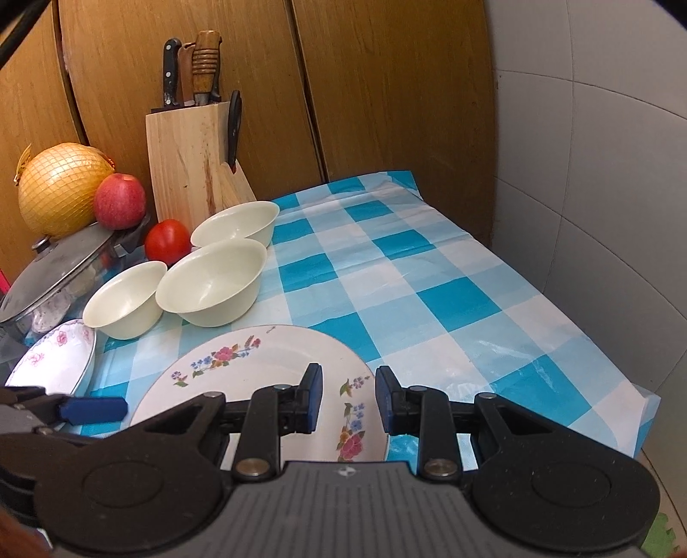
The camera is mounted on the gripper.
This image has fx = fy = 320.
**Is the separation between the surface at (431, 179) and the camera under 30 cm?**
No

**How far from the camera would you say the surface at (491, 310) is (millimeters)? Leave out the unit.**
249

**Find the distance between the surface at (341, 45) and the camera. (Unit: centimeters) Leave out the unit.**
39.0

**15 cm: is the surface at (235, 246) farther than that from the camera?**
Yes

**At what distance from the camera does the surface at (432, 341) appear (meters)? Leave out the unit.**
0.235

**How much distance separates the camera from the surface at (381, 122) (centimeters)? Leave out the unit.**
49.0

